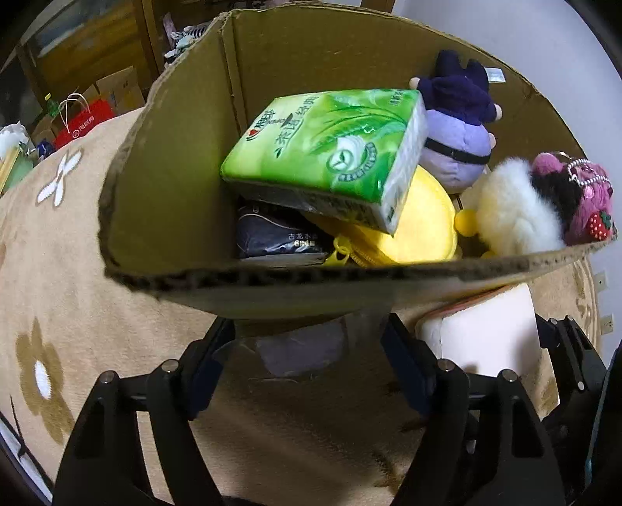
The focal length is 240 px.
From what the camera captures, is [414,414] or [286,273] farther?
[414,414]

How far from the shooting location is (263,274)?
2.9cm

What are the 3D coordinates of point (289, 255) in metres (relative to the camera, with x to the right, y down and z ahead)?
(-0.009, 0.001, 0.117)

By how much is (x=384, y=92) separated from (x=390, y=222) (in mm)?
48

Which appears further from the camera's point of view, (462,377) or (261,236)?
(261,236)

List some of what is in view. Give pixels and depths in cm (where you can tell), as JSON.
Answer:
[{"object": "clear plastic packet", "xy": [299, 350]}, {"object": "flower-patterned blanket", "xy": [58, 273]}, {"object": "purple plush", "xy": [459, 144], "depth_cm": 11.3}, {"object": "yellow pouch", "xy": [420, 226], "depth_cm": 10.5}, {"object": "white fluffy toy", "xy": [513, 206]}, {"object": "open cardboard box", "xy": [171, 175], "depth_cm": 5.1}]

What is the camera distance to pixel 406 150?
6.3 centimetres

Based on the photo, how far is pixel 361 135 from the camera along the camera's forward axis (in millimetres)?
65

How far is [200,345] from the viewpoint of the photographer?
84 millimetres

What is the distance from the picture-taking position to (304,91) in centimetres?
13.3

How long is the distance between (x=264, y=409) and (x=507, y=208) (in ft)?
0.511

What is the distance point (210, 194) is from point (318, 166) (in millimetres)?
42

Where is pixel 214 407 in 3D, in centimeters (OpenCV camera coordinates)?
(-5.1, 8.4, 10.5)

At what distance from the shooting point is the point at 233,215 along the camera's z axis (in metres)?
0.118

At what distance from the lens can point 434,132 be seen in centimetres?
12.0

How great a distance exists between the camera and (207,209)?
0.260 ft

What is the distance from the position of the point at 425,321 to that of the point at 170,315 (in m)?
0.141
